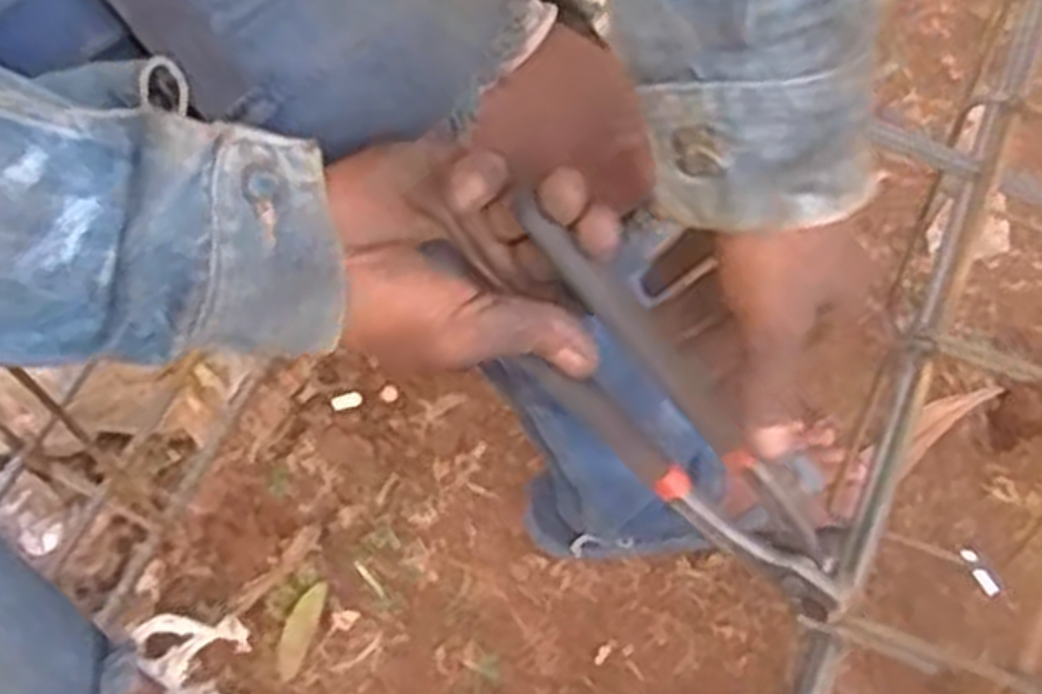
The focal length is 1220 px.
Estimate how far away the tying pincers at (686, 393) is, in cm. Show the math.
Opposite edges: (514, 210), (842, 532)
Real size ≈ 17.1 cm
Size in pixels = √((842 - 514)² + (532 - 210)²) = 460 px
Distance = focal length × real size / size in pixels = 1220 × 17.1 / 460 = 45.4 cm
